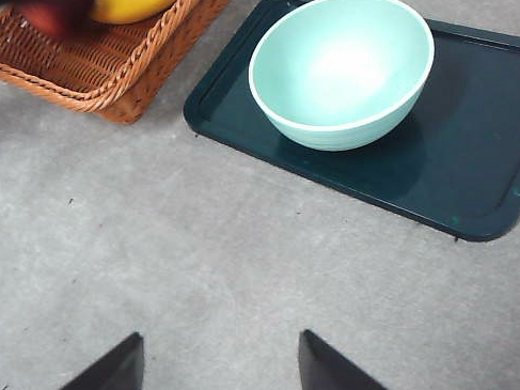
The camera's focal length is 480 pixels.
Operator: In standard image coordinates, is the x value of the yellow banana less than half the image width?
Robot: Yes
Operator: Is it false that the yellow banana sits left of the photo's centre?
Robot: No
